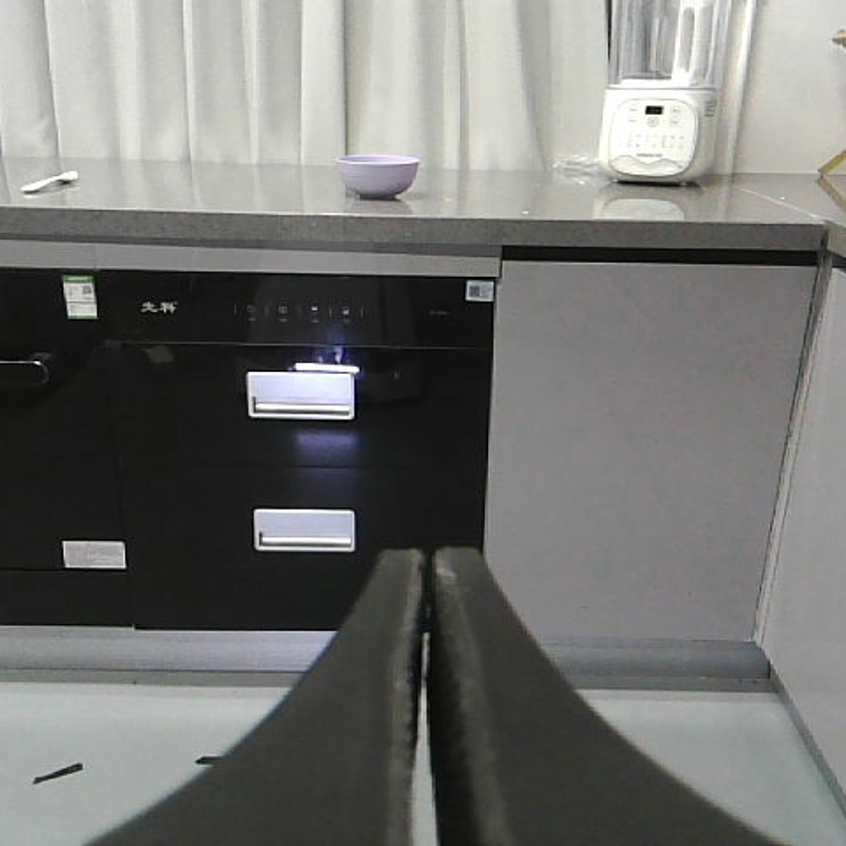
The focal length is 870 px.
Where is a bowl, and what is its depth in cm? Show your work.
Location: (376, 173)
Edge pixels: (341, 178), (415, 178)
Apparent size = 415 - 341 = 74 px
Actual size ≈ 11.4 cm
Depth = focal length * actual size / apparent size = 870 * 11.4 / 74 = 134.0 cm
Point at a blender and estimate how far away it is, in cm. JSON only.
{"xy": [670, 90], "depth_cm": 151.6}
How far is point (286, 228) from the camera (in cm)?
123.1
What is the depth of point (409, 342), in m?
1.31
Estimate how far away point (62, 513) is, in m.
1.41
